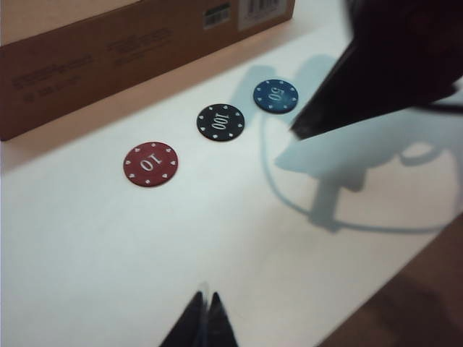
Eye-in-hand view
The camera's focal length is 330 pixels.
How far does the black chip sit from the gripper fingertips? Round it. -> 19 cm
